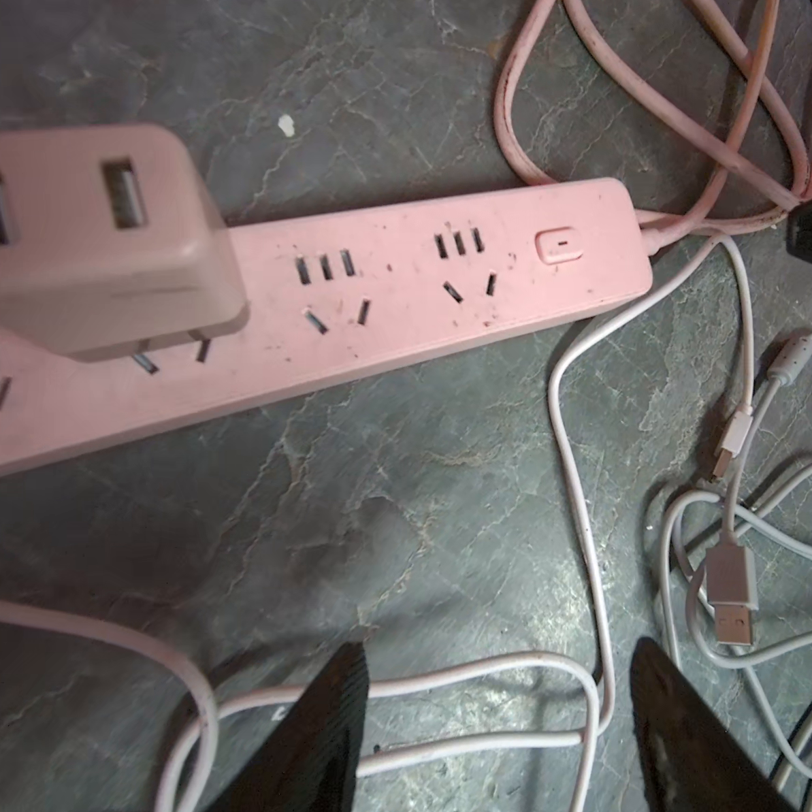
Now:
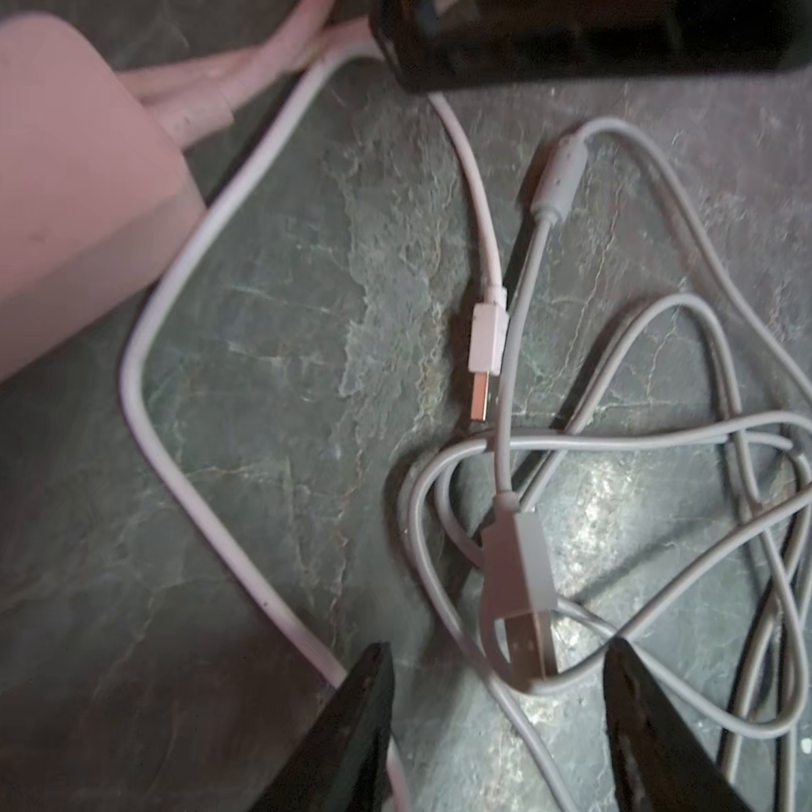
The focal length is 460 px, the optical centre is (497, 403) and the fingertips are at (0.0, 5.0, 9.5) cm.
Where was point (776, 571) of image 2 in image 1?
out of view
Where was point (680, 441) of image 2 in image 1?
[809, 554]
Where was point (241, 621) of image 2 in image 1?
[556, 533]
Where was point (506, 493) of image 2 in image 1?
[731, 533]
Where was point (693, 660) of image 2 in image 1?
[774, 702]
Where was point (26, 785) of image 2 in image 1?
[435, 567]
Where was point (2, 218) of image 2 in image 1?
[580, 275]
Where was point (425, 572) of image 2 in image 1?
[662, 557]
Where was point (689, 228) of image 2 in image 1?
out of view
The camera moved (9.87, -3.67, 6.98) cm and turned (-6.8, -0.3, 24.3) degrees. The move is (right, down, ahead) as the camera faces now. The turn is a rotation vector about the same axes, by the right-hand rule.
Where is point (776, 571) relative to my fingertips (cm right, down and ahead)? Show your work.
In image 1: out of view, so can't triangulate
Estimated depth ≈ 14.9 cm
Right of the camera ≈ 9.1 cm
Down from the camera ≈ 5.1 cm
From the fingertips = (right, down, depth) - fingertips = (9.1, 5.1, 14.9) - (0.0, 5.0, 9.5) = (9.1, 0.1, 5.4) cm
Would the fingertips close on that exact spot? no
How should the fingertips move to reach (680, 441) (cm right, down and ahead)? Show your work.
In image 1: (809, 554)
Lens distortion: small
Corrected for the turn = (809, 554) rotated by (6.8, 0.3, -24.3) degrees = (831, 359)
Shift in x = 831 - 680 = 151 px
Pixels from centre = 831 - 497 = 334 px
Depth = (focal length × move right - pixels from centre × move ahead) / shift = (460 × 9.87 - 334 × 6.98) / 151 = (4540.2 - 2331.32) / 151 = 2208.88 / 151 = 14.6 cm
Right of the camera = (x - centre x) × depth / focal length = (680 - 497) × 14.6 / 460 = 5.8 cm
Down from the camera = (y - centre y) × depth / focal length = (441 - 403) × 14.6 / 460 = 1.2 cm
From the fingertips = (right, down, depth) - fingertips = (5.8, 1.2, 14.6) - (0.0, 5.0, 9.5) = (5.8, -3.8, 5.1) cm
Would the fingertips close on that exact spot? no
